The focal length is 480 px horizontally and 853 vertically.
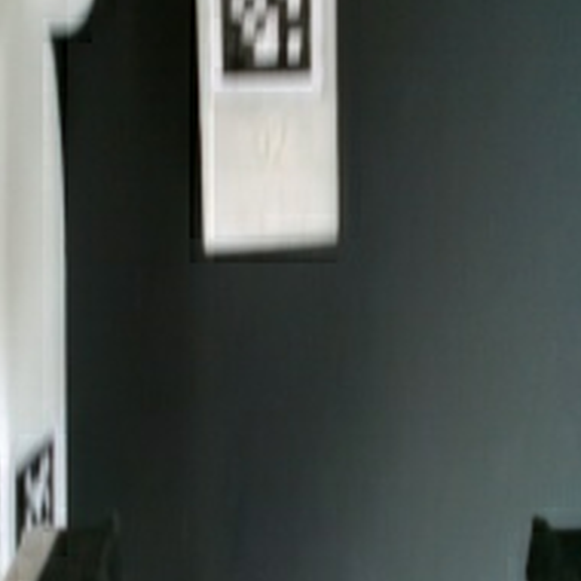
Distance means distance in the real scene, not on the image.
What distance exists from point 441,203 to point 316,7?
54 mm

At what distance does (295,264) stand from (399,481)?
0.047 m

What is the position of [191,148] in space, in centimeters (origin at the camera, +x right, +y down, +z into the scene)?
(-2.8, -2.2, 13.5)

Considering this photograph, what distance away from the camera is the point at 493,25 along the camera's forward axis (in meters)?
0.136

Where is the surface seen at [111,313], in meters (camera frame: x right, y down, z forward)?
(-0.051, 0.004, 0.137)

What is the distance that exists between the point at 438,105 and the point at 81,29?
0.099 meters

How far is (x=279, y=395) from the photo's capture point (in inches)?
5.50

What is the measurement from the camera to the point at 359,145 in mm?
137

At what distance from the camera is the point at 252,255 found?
0.450 feet

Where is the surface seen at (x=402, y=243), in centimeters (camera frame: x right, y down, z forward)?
(3.2, -0.8, 13.8)

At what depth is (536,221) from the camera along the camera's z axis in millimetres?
139

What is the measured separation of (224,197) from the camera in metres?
0.105

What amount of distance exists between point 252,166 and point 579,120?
0.318 feet

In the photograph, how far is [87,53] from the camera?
133mm

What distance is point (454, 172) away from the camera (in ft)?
0.452

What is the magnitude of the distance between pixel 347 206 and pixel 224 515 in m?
0.062

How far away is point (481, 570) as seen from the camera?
0.472ft

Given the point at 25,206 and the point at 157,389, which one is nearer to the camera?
the point at 25,206

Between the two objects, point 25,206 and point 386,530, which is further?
point 386,530
